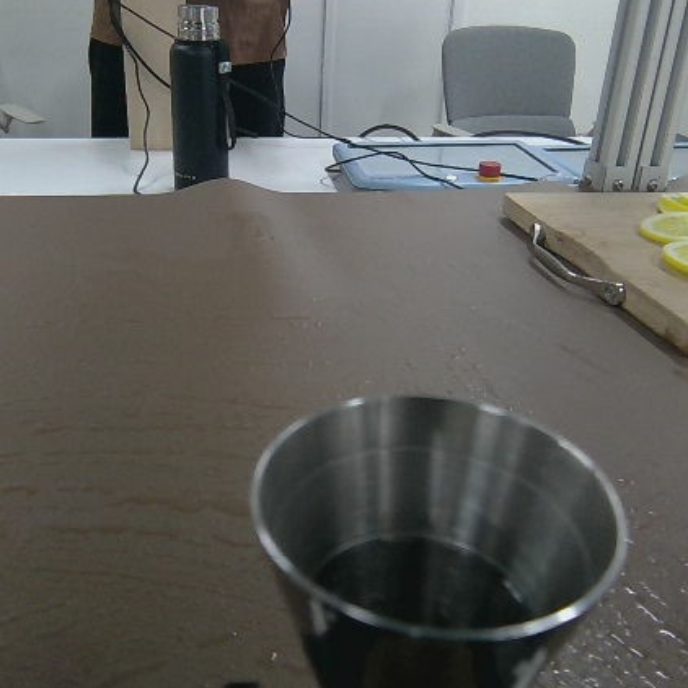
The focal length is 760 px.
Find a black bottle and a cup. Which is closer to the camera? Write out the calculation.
Black bottle: pixel (199, 57), depth ≈ 89.7 cm
Cup: pixel (441, 538), depth ≈ 12.8 cm
Comparison: 12.8 < 89.7
Closer: cup
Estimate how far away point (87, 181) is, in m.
1.020
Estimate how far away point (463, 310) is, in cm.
43.3
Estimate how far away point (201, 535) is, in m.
0.257
